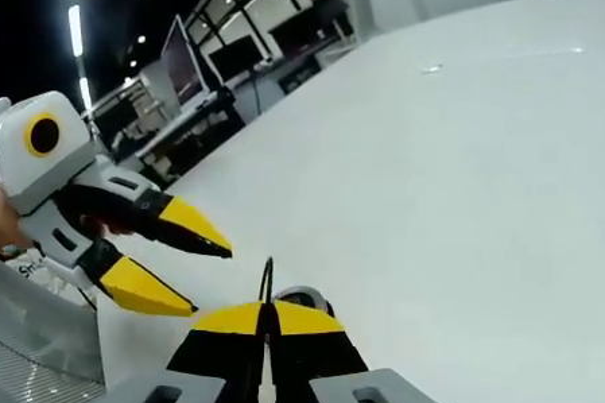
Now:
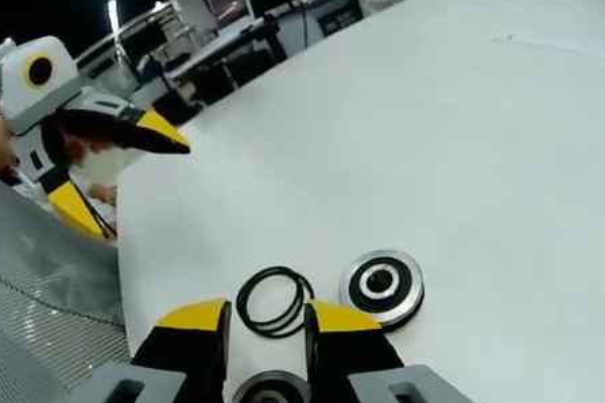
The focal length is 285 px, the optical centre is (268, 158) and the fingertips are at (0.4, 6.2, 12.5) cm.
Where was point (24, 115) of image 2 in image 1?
[29, 190]
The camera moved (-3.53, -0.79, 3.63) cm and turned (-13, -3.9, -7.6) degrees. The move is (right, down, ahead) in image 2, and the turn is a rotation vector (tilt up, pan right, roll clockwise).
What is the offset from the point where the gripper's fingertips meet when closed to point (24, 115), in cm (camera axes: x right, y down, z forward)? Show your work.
Match in image 1: (29, 190)
Lens distortion: too large to triangulate
Depth by eye: about 16.1 cm
Right of the camera: about -19.1 cm
Down from the camera: about -3.4 cm
Offset = (right, down, depth) - fingertips = (-19.1, -3.4, 16.1) - (0.4, 6.2, 12.5) = (-19.5, -9.6, 3.6) cm
Is that point where the fingertips would close? no
